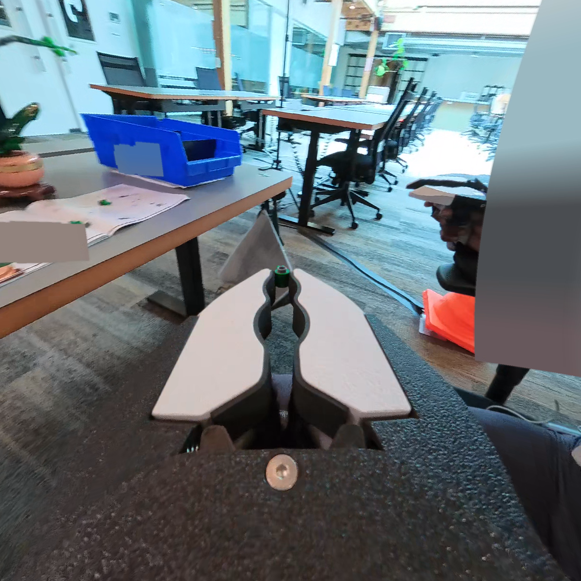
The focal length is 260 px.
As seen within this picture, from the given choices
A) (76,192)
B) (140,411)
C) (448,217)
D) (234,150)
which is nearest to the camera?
(140,411)

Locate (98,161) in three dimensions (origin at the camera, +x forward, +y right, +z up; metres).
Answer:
(0.682, -0.512, 0.344)

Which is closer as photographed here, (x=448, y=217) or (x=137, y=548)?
(x=137, y=548)

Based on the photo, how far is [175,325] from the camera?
1.189 metres

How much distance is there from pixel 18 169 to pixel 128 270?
258mm

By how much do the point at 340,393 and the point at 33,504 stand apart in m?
1.031

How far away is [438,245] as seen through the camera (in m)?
2.121

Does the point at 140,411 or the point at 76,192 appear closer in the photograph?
the point at 140,411

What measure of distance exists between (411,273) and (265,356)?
6.049ft

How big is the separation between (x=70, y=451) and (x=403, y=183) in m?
3.939

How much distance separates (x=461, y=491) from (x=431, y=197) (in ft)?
1.281

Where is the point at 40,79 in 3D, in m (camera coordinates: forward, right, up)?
(3.557, -3.503, 2.960)

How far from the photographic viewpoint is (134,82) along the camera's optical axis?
2.800 metres

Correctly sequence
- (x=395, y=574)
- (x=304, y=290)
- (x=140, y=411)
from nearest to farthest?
(x=395, y=574) < (x=140, y=411) < (x=304, y=290)

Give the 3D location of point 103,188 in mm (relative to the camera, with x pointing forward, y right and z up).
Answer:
(530, -387, 211)

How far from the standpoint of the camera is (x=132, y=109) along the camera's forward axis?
7.695ft

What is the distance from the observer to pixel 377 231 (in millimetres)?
2230

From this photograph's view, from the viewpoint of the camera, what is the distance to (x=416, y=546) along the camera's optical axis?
4.2 cm

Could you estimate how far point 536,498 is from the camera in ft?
0.816

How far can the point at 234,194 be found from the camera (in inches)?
22.79

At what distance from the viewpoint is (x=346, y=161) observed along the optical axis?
2061 mm

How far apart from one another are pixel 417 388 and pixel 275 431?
5.22 inches

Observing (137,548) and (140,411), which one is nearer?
(137,548)
